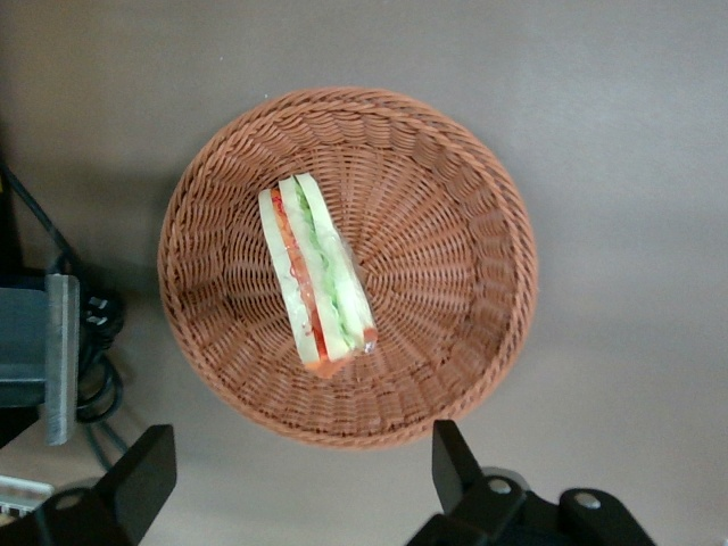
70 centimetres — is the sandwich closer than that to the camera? yes
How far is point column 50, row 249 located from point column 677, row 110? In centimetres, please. 54.4 centimetres
